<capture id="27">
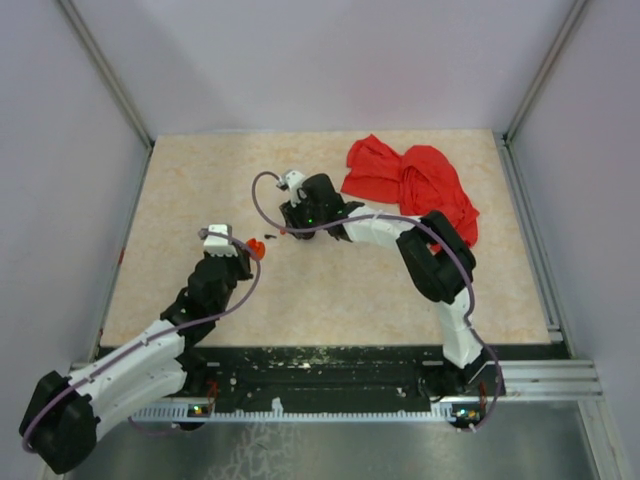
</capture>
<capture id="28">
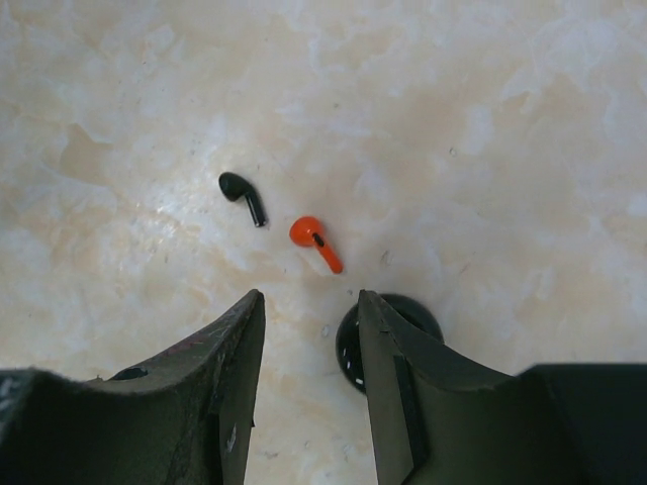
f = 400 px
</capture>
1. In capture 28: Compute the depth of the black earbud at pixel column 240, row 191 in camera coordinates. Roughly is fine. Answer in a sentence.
The camera sees the black earbud at pixel column 240, row 191 at a depth of 201 millimeters.
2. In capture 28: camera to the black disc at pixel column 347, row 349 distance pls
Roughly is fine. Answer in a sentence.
The depth of the black disc at pixel column 347, row 349 is 181 millimeters.
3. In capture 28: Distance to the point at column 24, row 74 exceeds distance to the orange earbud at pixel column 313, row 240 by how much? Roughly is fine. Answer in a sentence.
Along the depth axis, the point at column 24, row 74 lies beyond the orange earbud at pixel column 313, row 240 by 40 millimeters.
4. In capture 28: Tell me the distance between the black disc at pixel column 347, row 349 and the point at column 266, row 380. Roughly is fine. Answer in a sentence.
The segment joining the black disc at pixel column 347, row 349 and the point at column 266, row 380 has a length of 49 millimeters.
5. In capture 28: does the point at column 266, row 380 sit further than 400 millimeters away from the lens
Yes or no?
No.
